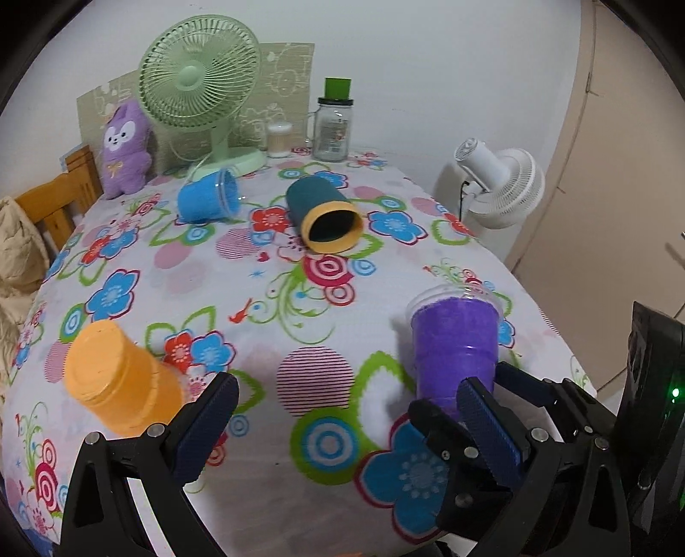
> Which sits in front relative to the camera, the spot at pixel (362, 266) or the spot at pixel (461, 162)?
The spot at pixel (362, 266).
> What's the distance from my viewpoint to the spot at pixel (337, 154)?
19.2 in.
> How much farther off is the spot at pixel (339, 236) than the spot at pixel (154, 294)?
3.1 in.
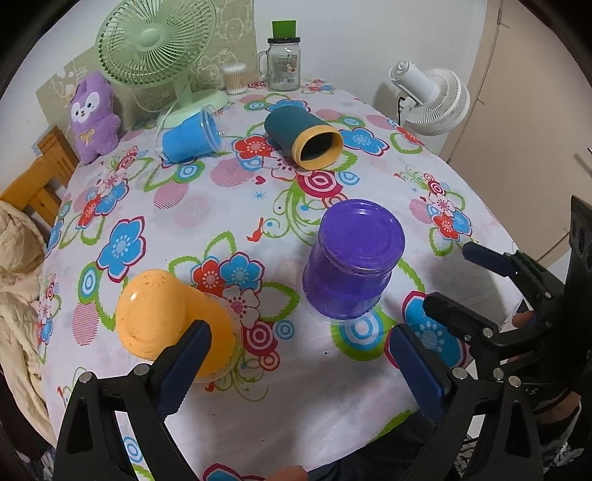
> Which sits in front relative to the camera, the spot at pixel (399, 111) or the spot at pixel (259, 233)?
The spot at pixel (259, 233).
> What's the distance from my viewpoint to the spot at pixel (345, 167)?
10.9 in.
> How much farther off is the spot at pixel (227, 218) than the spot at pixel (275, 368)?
2.8 in.
